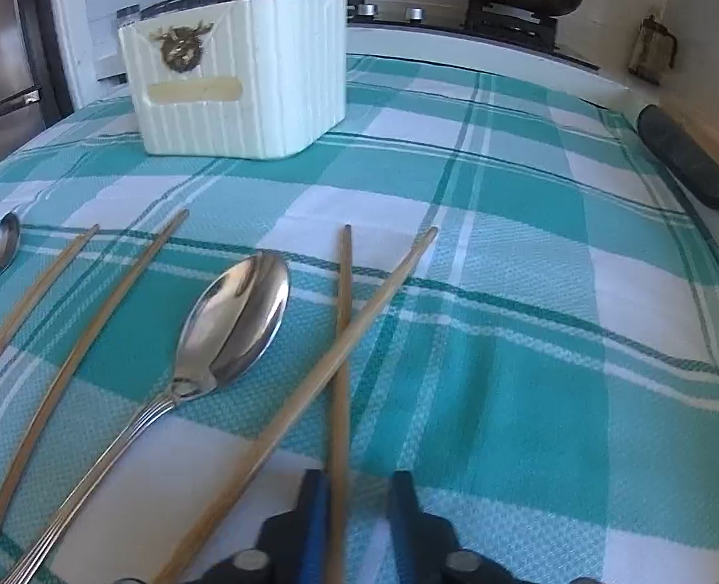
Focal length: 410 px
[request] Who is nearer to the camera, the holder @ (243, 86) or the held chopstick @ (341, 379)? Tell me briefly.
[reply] The held chopstick, it seems.
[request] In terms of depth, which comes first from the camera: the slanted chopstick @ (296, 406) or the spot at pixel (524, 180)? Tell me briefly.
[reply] Looks like the slanted chopstick @ (296, 406).
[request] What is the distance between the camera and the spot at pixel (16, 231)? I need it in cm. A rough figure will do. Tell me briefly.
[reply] Maybe 21 centimeters.
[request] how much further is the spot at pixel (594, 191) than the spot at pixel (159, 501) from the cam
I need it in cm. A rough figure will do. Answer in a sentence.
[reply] The spot at pixel (594, 191) is farther by 17 centimeters.
